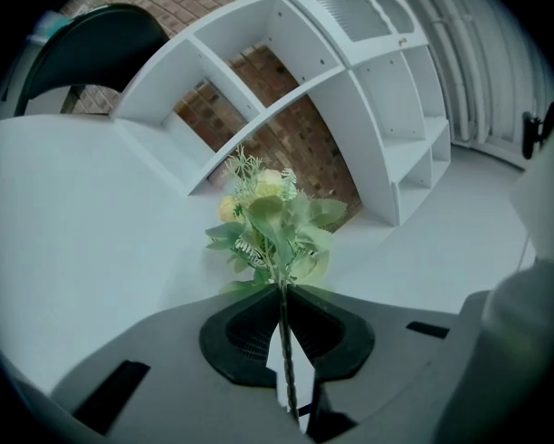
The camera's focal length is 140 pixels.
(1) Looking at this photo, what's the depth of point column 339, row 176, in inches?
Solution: I'd estimate 26.3 in.
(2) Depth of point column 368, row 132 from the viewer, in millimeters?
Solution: Looks like 322 mm.
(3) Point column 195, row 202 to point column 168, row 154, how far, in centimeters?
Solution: I get 15.2 cm.
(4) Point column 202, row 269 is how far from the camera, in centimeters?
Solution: Estimated at 18.5 cm.
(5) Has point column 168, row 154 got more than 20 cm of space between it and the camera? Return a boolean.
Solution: True
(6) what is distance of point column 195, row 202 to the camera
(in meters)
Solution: Point column 195, row 202 sits about 0.281 m away.
